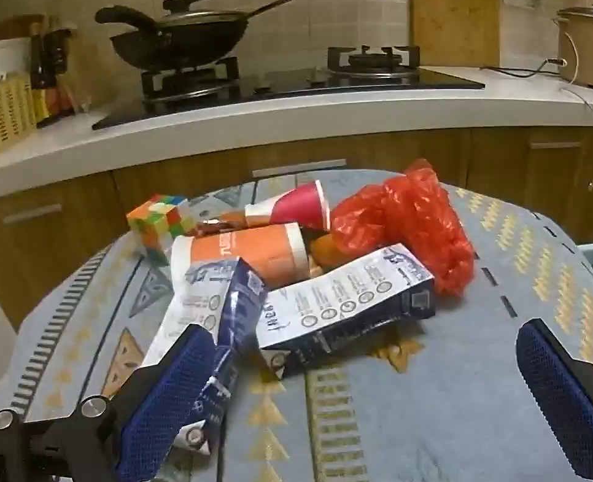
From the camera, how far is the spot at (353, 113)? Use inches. About 20.7 in.
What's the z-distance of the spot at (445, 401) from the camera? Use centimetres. About 22.0 cm.
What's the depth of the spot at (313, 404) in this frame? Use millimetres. About 239 mm.
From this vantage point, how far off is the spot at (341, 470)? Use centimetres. About 19.4 cm.
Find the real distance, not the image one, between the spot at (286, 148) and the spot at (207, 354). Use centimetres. About 47.1 cm.
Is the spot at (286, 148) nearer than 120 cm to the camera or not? Yes.
